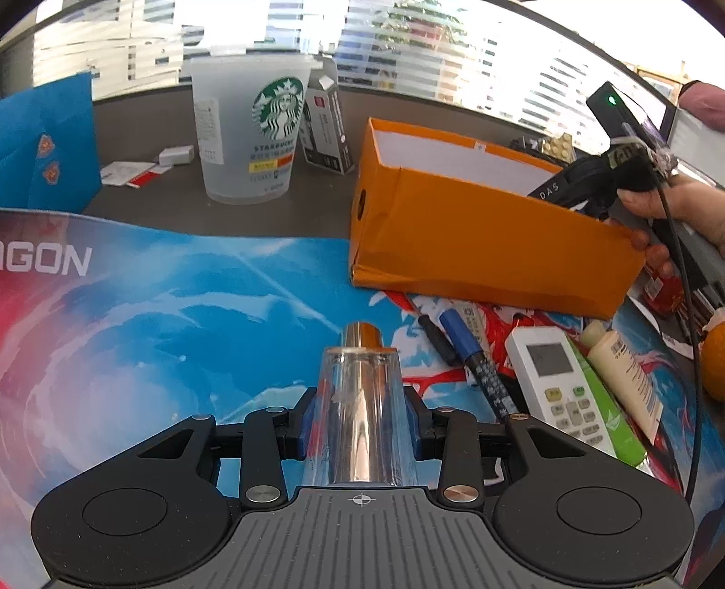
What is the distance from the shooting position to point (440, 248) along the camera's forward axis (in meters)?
0.244

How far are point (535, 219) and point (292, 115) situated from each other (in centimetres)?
26.9

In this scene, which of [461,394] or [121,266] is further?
[121,266]

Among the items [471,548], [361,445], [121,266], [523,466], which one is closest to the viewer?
[471,548]

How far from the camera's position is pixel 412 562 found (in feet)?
0.140

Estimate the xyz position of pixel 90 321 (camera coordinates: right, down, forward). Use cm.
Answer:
(-21.1, 0.6, 19.9)

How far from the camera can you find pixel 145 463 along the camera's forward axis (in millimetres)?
61

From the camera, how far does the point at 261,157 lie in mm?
328

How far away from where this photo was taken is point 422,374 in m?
0.219

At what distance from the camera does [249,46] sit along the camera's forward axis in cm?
36.8

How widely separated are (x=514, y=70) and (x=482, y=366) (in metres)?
0.506

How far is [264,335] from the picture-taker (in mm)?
223

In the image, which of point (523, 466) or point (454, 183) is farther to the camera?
point (454, 183)

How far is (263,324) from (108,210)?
1.003 ft

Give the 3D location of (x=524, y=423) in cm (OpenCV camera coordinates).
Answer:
(4.6, 3.2, 8.6)

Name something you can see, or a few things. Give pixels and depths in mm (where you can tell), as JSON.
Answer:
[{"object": "clear tube", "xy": [360, 421]}, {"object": "mat", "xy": [158, 307], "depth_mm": 223}]

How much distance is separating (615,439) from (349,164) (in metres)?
0.451

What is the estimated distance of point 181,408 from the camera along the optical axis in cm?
17.1
